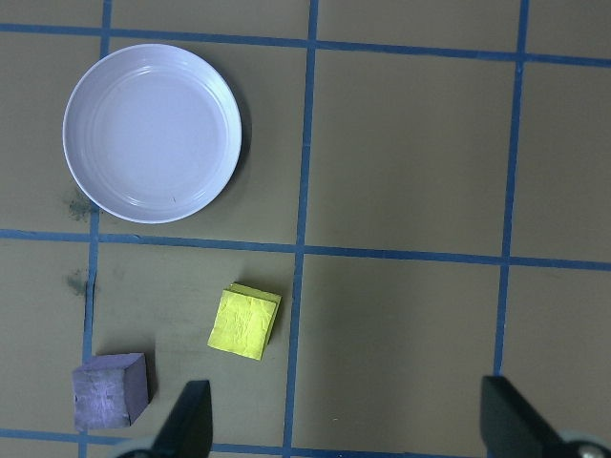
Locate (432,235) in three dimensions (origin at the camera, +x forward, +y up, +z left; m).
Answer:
(0.517, -0.010, -0.143)

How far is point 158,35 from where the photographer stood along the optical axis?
1.690ft

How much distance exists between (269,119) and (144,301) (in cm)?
25.9

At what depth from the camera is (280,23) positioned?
515mm

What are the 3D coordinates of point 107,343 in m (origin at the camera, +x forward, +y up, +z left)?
(0.518, -0.138, 0.239)

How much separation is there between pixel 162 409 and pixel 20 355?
0.590 feet

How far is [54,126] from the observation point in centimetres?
51.6

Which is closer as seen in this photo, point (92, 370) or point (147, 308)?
point (92, 370)

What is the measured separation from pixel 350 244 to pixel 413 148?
0.14 meters

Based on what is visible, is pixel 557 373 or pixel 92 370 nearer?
pixel 92 370

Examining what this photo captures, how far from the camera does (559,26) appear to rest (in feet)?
1.69

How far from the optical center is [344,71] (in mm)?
515

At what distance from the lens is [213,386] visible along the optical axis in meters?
0.52

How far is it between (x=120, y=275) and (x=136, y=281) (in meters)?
0.02

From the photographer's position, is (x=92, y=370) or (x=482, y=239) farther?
(x=482, y=239)

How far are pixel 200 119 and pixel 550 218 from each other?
16.67 inches

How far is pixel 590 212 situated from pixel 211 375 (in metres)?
0.48

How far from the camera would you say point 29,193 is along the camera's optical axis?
51.6 centimetres

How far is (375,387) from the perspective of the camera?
1.700ft

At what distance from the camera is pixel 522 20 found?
0.52 m

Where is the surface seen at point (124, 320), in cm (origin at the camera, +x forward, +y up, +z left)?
(51.8, -11.0, 21.9)
